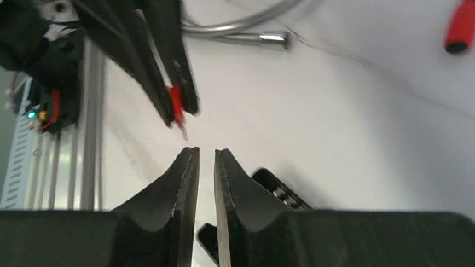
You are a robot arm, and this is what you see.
Can you see if the red-handled screwdriver seen at column 462, row 27 is left of the fingertips?
(A) No
(B) Yes
(A)
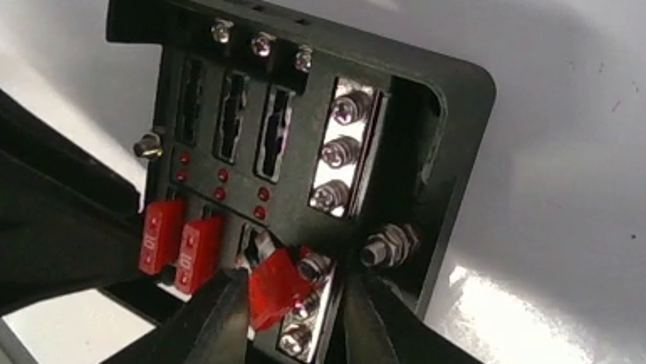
Can you see if the red fuse seen at column 163, row 217 is left of the fingertips?
(A) Yes
(B) No
(A)
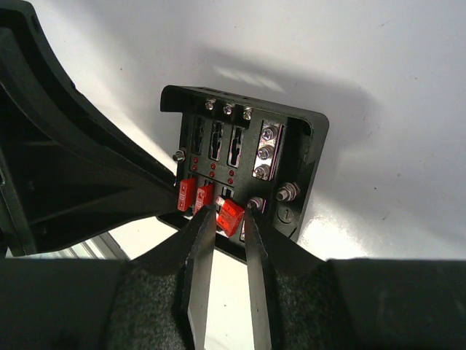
Can you see if the small red fuse seen at column 204, row 197 is left of the fingertips?
(A) Yes
(B) No
(A)
